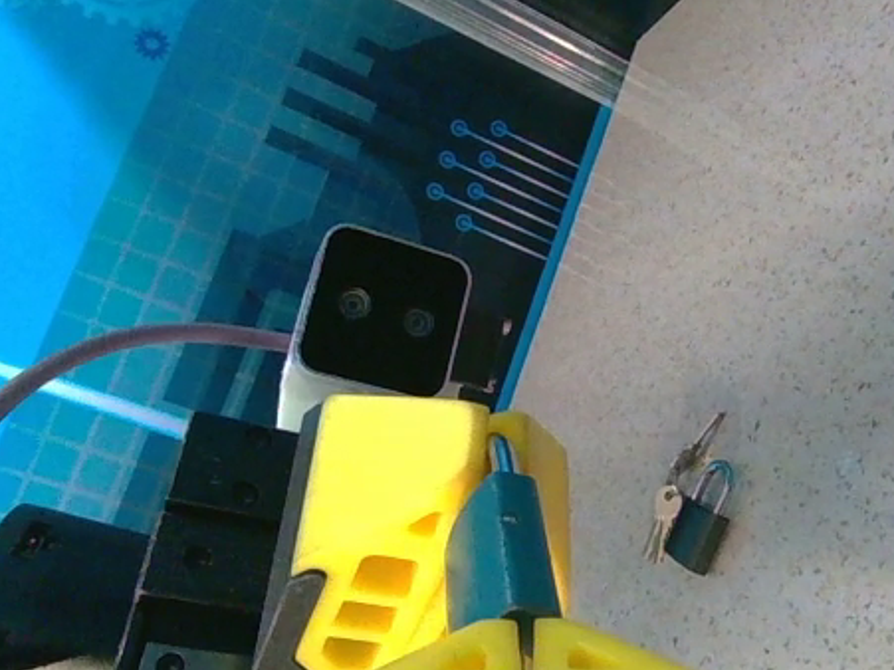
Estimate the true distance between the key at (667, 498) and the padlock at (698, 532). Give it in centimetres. approximately 5.2 cm
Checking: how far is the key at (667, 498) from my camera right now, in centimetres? approximately 39.9 cm
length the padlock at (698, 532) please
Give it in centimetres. approximately 5.0 cm
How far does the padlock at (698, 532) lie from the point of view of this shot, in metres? approximately 0.348 m
